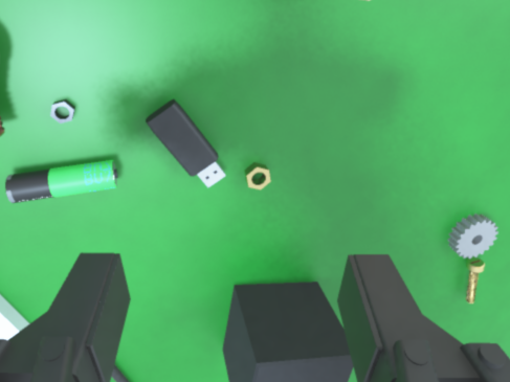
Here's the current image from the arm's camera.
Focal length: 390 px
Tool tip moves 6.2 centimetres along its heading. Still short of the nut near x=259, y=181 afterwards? Yes.
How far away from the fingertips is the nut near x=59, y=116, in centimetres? Approximately 12.3 centimetres.
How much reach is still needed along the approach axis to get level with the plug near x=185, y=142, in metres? Approximately 0.094 metres.
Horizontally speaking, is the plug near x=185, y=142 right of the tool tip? No.
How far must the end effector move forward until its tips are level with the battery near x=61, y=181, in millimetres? Approximately 75 millimetres.
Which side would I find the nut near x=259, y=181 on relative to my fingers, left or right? Right.
